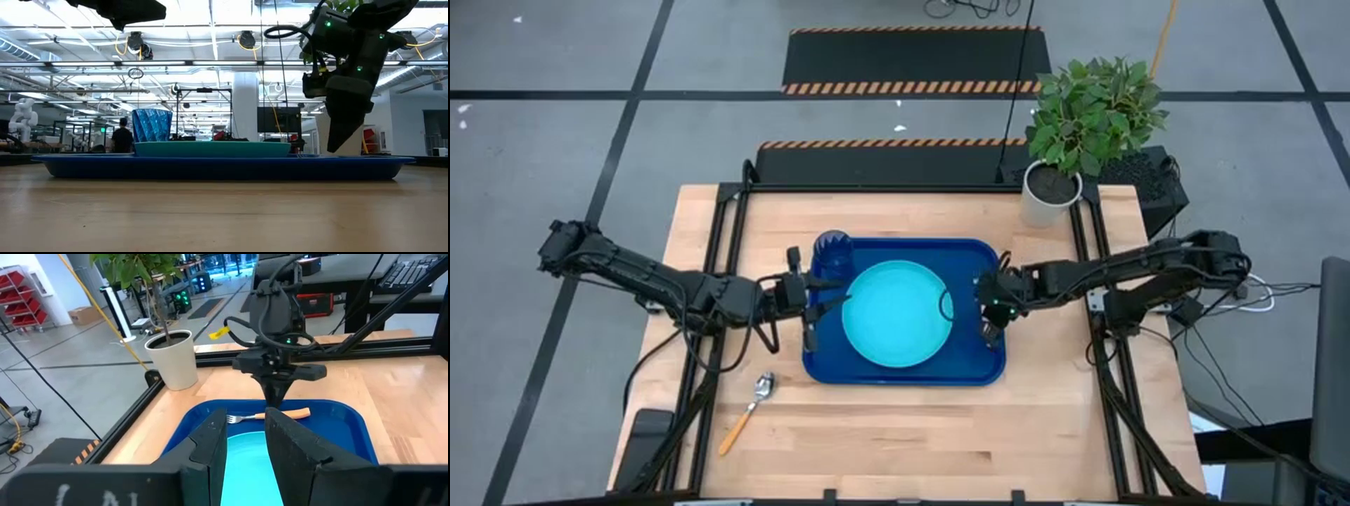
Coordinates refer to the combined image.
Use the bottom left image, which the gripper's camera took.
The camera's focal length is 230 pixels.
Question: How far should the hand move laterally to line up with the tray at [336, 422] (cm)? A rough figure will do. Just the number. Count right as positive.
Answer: 20

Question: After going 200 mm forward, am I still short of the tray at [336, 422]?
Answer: Yes.

